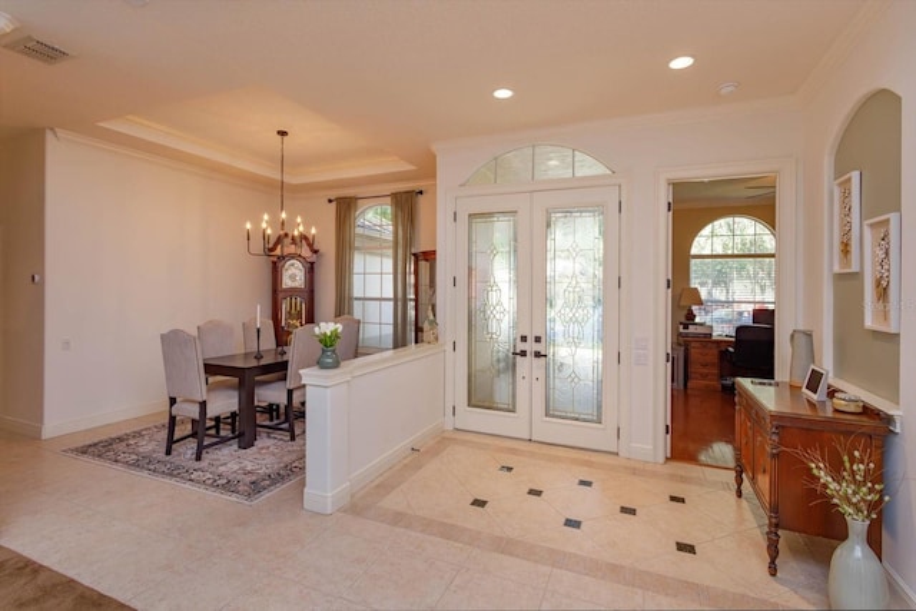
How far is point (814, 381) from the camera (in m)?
2.67
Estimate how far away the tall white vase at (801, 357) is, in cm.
310.9
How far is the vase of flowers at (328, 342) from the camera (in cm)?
319.3
